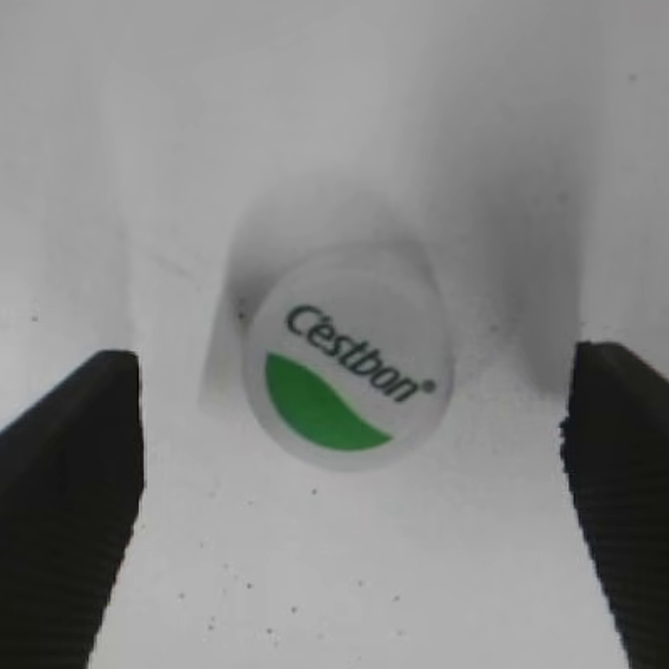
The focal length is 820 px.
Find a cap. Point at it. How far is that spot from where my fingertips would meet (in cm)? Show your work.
Where the fingertips would meet: at (357, 409), depth: about 12.1 cm
Cap: at (348, 355), depth: about 11.1 cm
Forward = object depth - fingertip depth = 11.1 - 12.1 = -1.0 cm
Right of the fingertips: about -0.1 cm
Down from the fingertips: about -0.9 cm
Total distance = sqrt(forward^2 + right^2 + down^2) = sqrt((-1.0)^2 + (-0.1)^2 + (-0.9)^2) = 1.3 cm
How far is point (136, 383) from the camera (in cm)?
11.9
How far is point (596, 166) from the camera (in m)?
0.119
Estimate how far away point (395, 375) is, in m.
0.111
